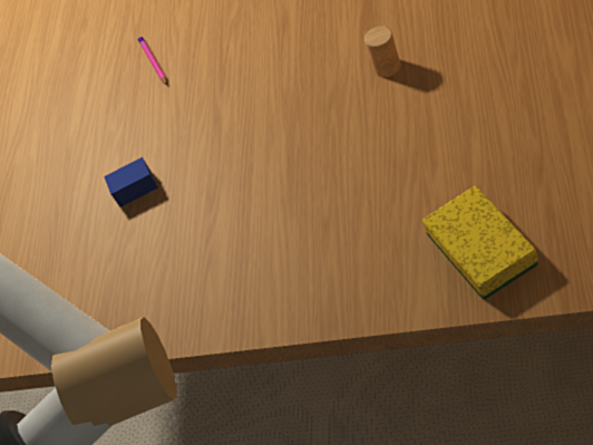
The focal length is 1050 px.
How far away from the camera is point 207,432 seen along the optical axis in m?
2.014

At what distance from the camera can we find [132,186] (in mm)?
1194

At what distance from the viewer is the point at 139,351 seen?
2.271 feet

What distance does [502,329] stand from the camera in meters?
1.011

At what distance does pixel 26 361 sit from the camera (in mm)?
1123

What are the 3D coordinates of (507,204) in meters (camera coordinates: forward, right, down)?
(1.072, 0.214, -0.018)

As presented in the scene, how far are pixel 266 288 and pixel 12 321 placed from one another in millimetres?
398

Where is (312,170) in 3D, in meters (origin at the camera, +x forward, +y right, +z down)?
(1.165, 0.018, -0.058)

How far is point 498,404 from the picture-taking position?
1.892 m

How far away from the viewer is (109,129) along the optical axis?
1287 mm

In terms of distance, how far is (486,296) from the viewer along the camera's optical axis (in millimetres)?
1015

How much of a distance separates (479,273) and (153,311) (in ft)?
1.141

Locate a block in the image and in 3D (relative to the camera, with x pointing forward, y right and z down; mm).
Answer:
[130,182], at (1191, -188, -46)

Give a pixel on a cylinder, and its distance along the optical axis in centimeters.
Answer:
[382, 51], 117.8 centimeters

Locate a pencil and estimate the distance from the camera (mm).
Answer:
[152, 59], 1327 mm
